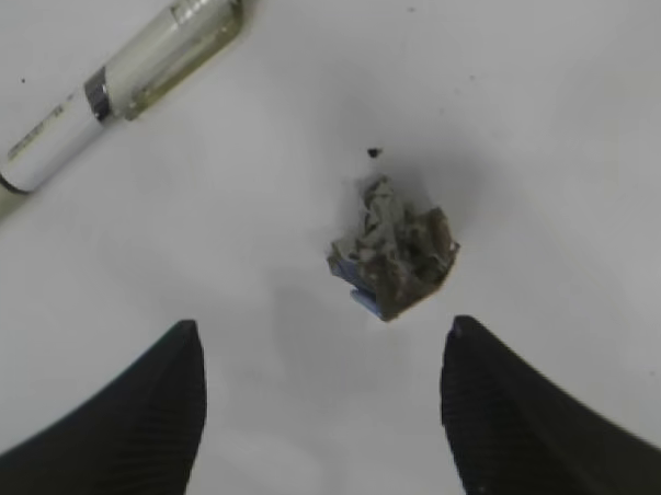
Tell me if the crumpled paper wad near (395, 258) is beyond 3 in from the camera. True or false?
True.
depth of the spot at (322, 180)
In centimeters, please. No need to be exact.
Estimated at 16 cm.
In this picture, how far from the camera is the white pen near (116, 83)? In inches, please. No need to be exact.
Somewhere near 5 in.
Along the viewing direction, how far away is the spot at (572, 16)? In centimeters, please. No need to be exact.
About 14 cm.
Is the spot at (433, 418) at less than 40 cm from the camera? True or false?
True.
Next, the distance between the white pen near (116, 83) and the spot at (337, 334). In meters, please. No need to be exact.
I get 0.10 m.
